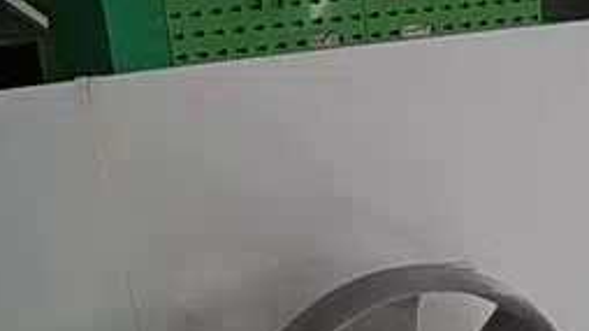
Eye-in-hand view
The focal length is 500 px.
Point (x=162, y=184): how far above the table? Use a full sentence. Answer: Point (x=162, y=184) is 0 millimeters above the table.
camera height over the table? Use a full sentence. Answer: The camera is 418 millimeters above the table.
